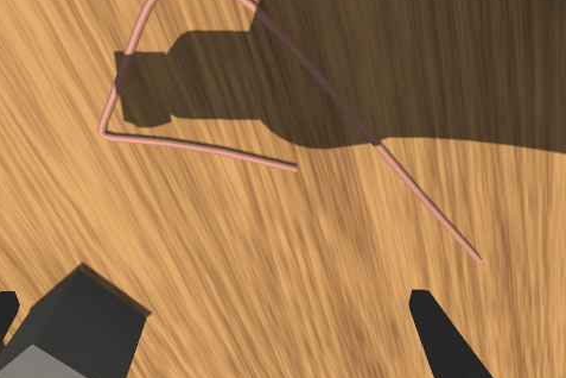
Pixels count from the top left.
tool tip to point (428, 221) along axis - 3.6 inches.
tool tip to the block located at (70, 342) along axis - 2.2 inches.
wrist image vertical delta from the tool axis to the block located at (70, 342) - 3.4 inches down.
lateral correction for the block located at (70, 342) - Left.
